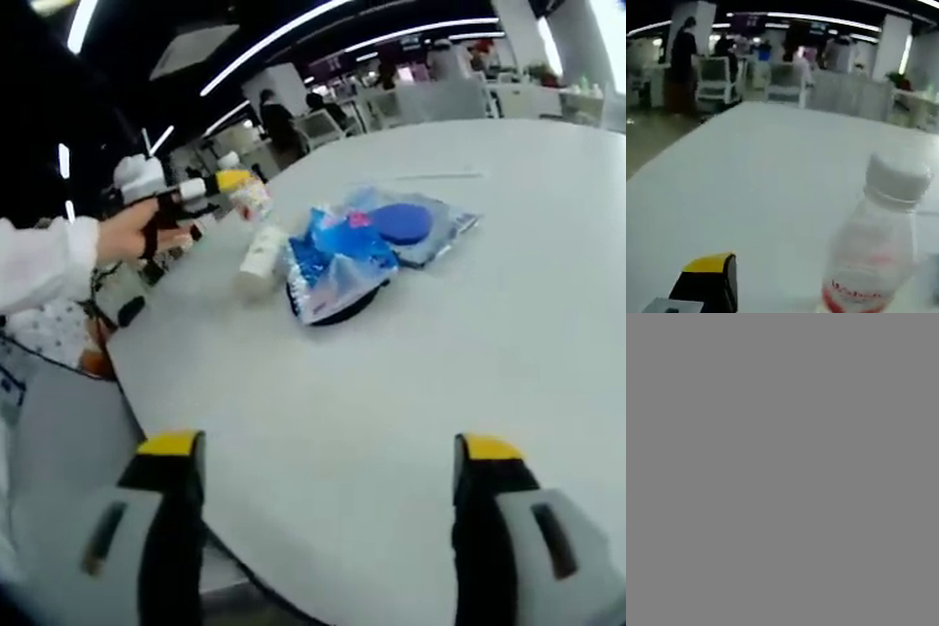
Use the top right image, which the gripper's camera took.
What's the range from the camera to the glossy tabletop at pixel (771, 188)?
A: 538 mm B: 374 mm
B
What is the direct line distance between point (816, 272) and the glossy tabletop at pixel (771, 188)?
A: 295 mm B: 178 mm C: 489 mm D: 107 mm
B
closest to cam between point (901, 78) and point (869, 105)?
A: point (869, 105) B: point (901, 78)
A
